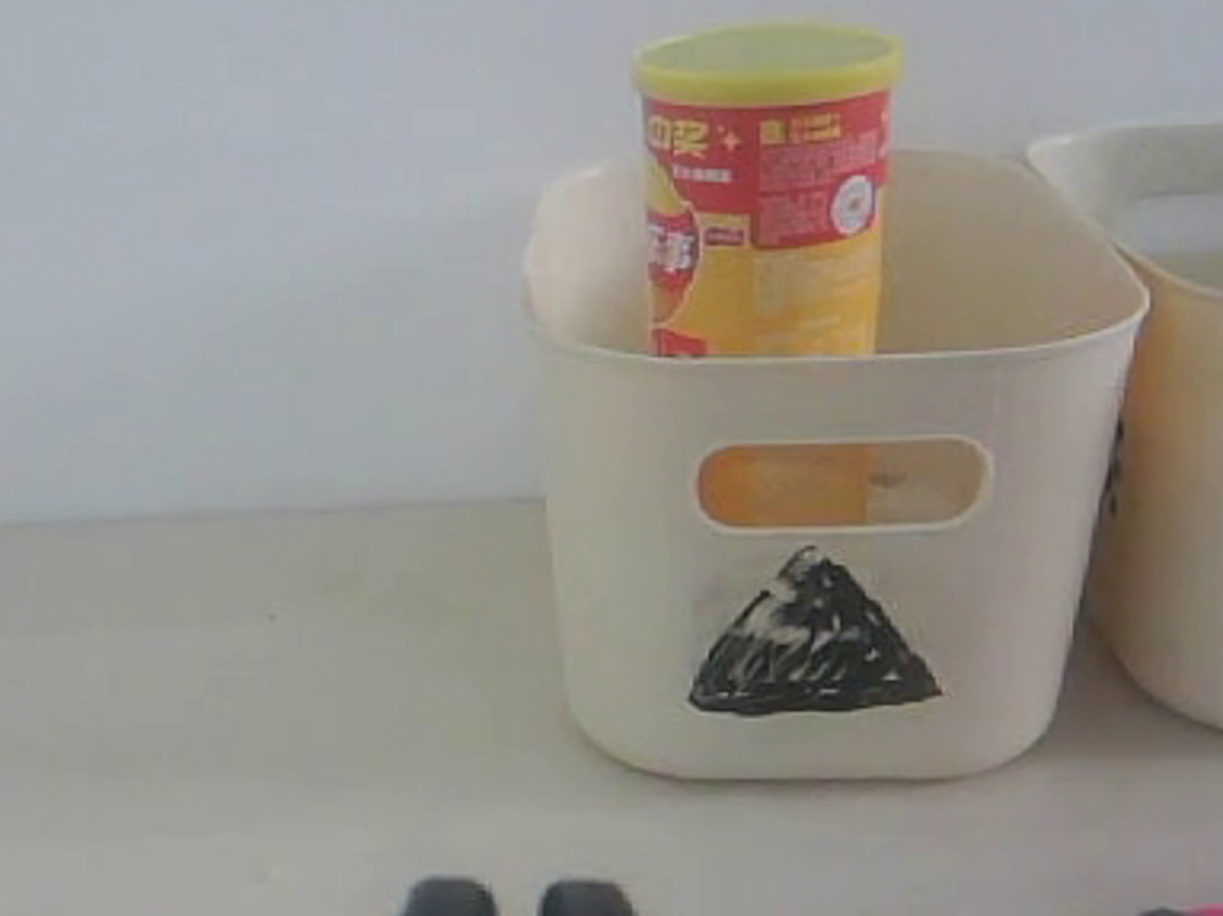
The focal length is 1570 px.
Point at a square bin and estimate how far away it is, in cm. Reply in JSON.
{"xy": [870, 627], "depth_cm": 45.4}
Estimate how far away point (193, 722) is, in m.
0.540
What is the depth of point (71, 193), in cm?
62.1
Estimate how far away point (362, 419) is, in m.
0.677
